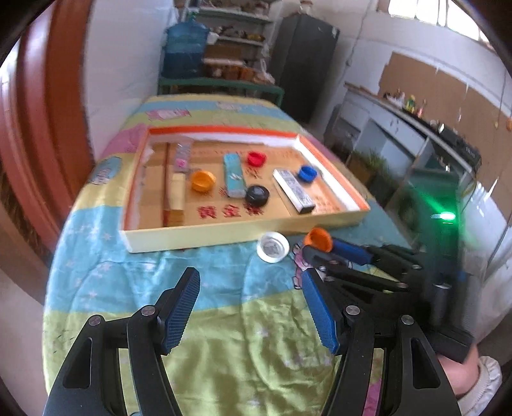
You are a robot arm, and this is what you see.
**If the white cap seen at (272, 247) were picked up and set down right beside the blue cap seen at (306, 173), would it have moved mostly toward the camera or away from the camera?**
away from the camera

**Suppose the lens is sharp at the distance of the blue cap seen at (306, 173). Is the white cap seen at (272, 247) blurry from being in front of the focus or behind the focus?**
in front of the focus

